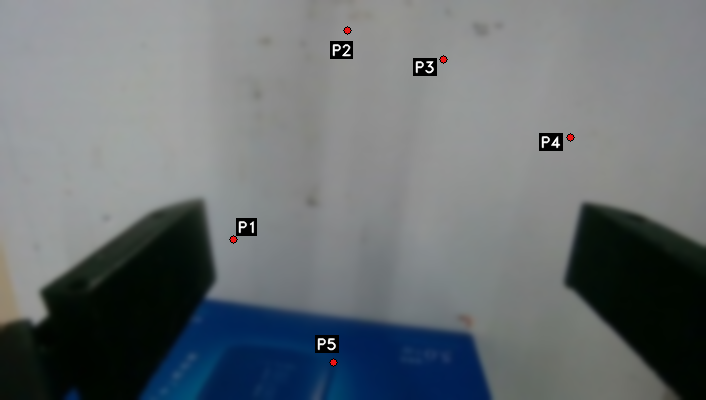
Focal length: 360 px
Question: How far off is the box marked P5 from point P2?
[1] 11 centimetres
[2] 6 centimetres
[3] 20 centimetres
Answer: 3

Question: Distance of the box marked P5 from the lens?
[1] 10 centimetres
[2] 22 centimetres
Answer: 2

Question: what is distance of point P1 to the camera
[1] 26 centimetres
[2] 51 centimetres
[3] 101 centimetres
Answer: 1

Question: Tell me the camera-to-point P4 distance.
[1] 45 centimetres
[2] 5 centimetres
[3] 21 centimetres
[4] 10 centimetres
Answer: 3

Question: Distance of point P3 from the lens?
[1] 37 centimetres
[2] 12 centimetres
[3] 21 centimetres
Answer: 3

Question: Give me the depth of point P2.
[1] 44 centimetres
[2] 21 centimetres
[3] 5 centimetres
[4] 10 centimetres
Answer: 2

